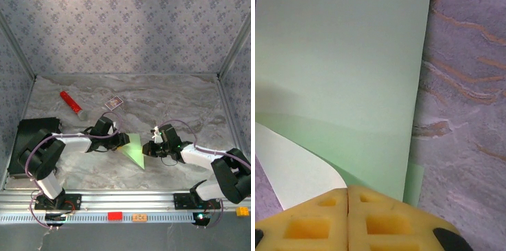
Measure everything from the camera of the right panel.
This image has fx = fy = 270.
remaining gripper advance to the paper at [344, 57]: 62 mm
